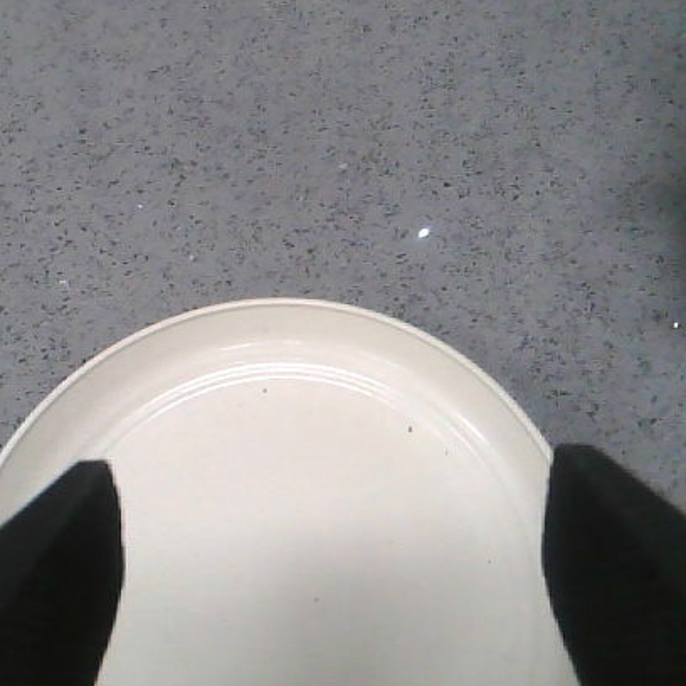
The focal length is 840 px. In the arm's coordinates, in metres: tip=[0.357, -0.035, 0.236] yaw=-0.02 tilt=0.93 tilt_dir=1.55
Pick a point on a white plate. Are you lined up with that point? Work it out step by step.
White plate: pixel (333, 485)
Going straight down, the gripper lands at: (316, 678)
Offset right in the image ≈ 0.006 m
Offset up in the image ≈ 0.062 m
Image right, in the arm's axes = (cos(yaw), sin(yaw)) = (cos(-0.02), sin(-0.02)) = (1.000, -0.020)
Image up, in the arm's axes = (-sin(yaw), cos(yaw)) = (0.020, 1.000)
Move = offset right × image right + offset up × image up = 0.006 × (1.000, -0.020) + 0.062 × (0.020, 1.000) = (0.007, 0.062) m
New position = tip + move = (0.357, -0.035) + (0.007, 0.062) = (0.364, 0.027) m
Distance to move = √(0.007² + 0.062²) = 0.062 m
Lined up (within 0.02 m)? 0.062 ≥ 0.02, so no
